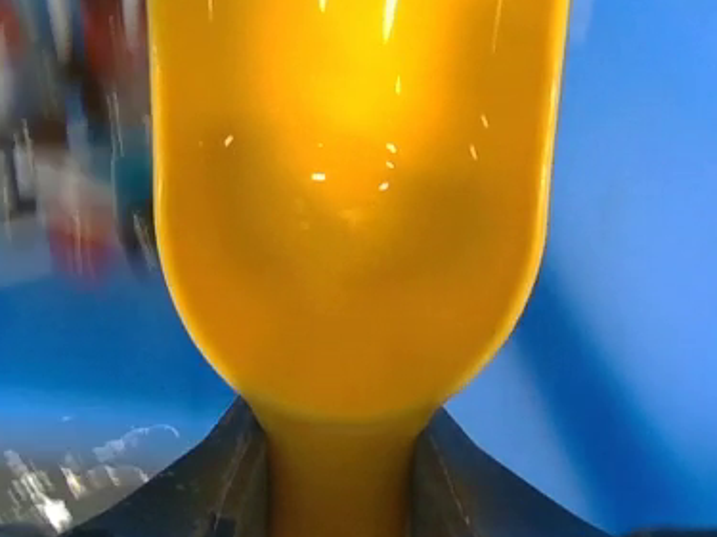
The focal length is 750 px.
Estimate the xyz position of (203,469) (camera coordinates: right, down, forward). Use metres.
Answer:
(-0.021, 0.027, 0.098)

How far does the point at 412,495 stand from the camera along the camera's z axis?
11.5 centimetres

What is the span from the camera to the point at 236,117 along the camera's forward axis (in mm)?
117

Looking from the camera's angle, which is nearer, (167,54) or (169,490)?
(169,490)

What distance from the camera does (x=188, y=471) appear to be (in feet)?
0.317

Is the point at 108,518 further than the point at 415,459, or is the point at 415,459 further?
the point at 415,459

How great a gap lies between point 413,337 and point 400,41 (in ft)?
0.152

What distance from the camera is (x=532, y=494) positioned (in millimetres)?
88

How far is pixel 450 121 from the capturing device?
120 mm

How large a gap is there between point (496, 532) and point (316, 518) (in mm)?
44

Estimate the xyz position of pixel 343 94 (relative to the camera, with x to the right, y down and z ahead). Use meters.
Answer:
(-0.002, -0.027, 0.117)

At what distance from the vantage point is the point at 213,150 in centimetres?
11.8

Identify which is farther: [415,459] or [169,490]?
[415,459]

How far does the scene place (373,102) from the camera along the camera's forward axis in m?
0.118

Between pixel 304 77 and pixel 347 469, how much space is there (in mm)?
61

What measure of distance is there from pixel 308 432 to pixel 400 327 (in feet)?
0.072

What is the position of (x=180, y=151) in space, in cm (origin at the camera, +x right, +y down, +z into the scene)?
(-2.8, -1.8, 11.8)

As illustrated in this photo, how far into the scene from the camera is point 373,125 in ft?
0.389

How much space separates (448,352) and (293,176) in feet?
0.122

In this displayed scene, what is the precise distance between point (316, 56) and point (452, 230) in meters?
0.035

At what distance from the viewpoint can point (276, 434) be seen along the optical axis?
0.117 m
